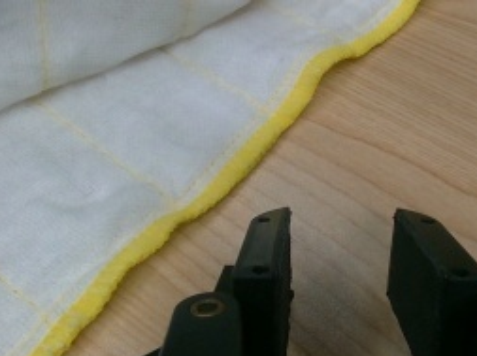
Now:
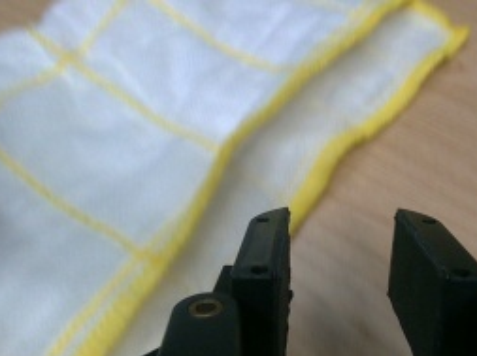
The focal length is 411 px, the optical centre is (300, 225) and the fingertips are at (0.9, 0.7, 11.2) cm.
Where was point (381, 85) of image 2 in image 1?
[375, 5]
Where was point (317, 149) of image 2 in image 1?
[304, 61]
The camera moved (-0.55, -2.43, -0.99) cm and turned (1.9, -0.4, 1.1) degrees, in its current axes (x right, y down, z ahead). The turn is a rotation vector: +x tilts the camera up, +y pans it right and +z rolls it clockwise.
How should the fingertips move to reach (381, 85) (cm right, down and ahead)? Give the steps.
Same point in image 1: (375, 5)
Lens distortion: small
With the camera's turn undone = (375, 5) rotated by (-1.9, 0.4, -1.1) degrees = (373, 21)
Disparity in y = 21 − 85 = -64 px
Pixels from centre = 21 − 225 = -204 px
Depth = (focal length × move down − pixels from centre × move ahead) ÷ disparity = (411 × (-2.43) − (-204) × (-0.99)) ÷ (-64) = (-998.73 − 201.96) ÷ (-64) = -1200.69 ÷ (-64) = 18.8 cm
Right of the camera = (x − centre x) × depth ÷ focal length = (381 − 300) × 18.8 ÷ 411 = 3.7 cm
Down from the camera = (y − centre y) × depth ÷ focal length = (85 − 225) × 18.8 ÷ 411 = -6.4 cm
Offset = (right, down, depth) − fingertips = (3.7, -6.4, 18.8) − (0.9, 0.7, 11.2) = (2.8, -7.1, 7.6) cm
If I closed now, would that point be between the fingertips? no
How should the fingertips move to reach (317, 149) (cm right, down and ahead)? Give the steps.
Same point in image 1: (304, 61)
Lens distortion: small
With the camera's turn undone = (304, 61) rotated by (-1.9, 0.4, -1.1) degrees = (304, 77)
Disparity in y = 77 − 149 = -72 px
Pixels from centre = 77 − 225 = -148 px
Depth = (focal length × move down − pixels from centre × move ahead) ÷ disparity = (411 × (-2.43) − (-148) × (-0.99)) ÷ (-72) = (-998.73 − 146.52) ÷ (-72) = -1145.25 ÷ (-72) = 15.9 cm
Right of the camera = (x − centre x) × depth ÷ focal length = (317 − 300) × 15.9 ÷ 411 = 0.7 cm
Down from the camera = (y − centre y) × depth ÷ focal length = (149 − 225) × 15.9 ÷ 411 = -2.9 cm
Offset = (right, down, depth) − fingertips = (0.7, -2.9, 15.9) − (0.9, 0.7, 11.2) = (-0.2, -3.6, 4.7) cm
If I closed now, would that point be between the fingertips? no
